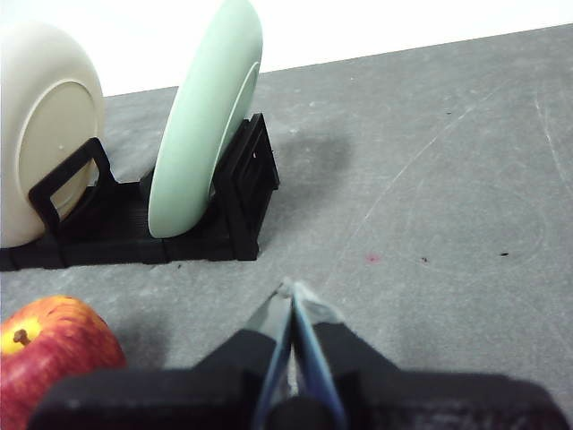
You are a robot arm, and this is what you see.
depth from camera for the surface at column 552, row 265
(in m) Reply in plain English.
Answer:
0.266 m from the camera.
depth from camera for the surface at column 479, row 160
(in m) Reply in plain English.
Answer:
0.381 m from the camera.
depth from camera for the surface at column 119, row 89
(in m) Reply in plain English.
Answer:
0.819 m from the camera.
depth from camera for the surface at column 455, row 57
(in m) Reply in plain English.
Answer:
0.620 m from the camera.
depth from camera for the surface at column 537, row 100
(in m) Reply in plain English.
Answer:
0.456 m from the camera.
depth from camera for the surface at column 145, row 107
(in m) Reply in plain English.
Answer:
0.715 m from the camera.
